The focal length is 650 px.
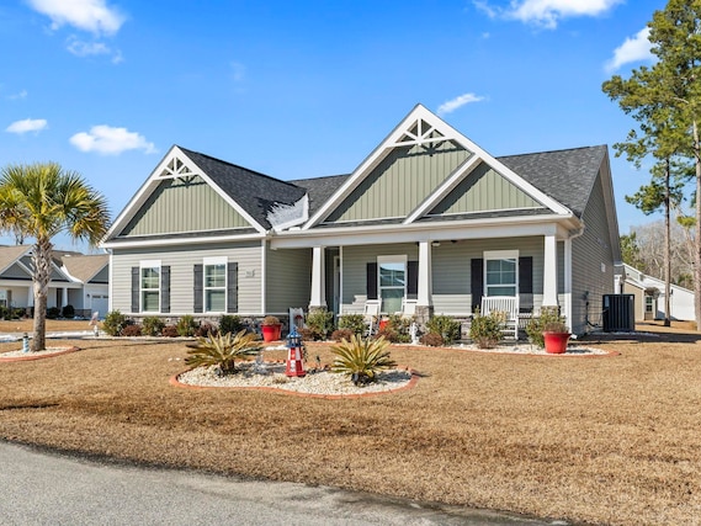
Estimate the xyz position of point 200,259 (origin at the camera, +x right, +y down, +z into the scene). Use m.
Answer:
(-5.22, -0.13, 22.52)

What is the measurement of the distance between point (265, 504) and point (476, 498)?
186 centimetres

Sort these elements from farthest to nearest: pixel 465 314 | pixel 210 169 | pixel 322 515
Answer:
pixel 210 169
pixel 465 314
pixel 322 515

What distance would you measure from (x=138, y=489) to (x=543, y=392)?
22.7 feet

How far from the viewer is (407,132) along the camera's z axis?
19.8m

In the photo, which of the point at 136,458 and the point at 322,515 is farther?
the point at 136,458

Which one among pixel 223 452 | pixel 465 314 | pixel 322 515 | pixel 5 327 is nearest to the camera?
pixel 322 515

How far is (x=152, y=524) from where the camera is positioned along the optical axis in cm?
512

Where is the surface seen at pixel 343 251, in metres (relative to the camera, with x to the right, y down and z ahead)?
(-0.24, -0.37, 21.45)

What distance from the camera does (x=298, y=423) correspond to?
891 cm

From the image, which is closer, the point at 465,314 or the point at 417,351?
the point at 417,351

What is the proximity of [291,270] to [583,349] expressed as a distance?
1052 centimetres

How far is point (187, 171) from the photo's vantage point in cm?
2287

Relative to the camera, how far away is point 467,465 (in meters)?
6.77

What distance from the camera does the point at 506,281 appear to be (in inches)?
752

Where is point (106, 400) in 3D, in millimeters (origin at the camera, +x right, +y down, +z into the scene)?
(-4121, 2332, 10984)

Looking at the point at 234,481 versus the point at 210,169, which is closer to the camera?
the point at 234,481

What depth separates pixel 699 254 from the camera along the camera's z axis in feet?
36.6

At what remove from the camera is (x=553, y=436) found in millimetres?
7866

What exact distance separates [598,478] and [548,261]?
36.6ft

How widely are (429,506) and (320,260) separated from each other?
1511 centimetres

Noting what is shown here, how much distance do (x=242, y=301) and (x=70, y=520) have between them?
54.0 feet

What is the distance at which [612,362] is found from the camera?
44.3 feet
